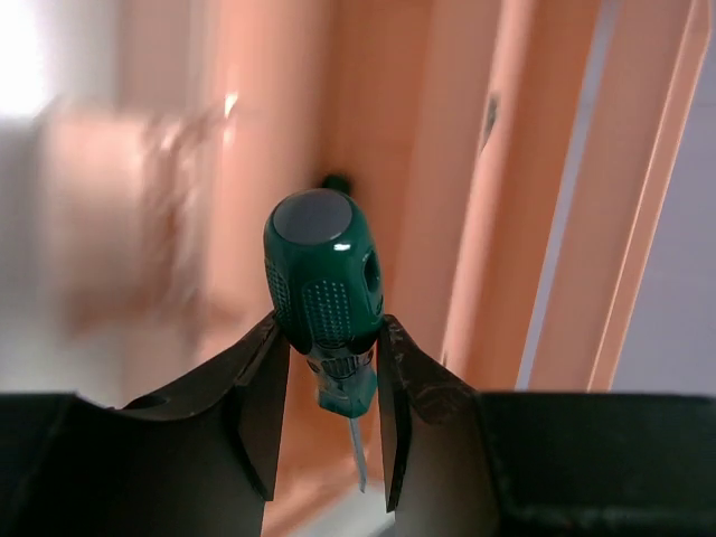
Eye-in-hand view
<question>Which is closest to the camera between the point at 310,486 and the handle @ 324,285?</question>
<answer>handle @ 324,285</answer>
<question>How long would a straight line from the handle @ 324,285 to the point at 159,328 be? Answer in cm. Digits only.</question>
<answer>12.4</answer>
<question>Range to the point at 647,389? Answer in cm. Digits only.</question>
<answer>66.9</answer>
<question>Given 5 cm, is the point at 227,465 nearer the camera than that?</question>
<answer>Nope.</answer>
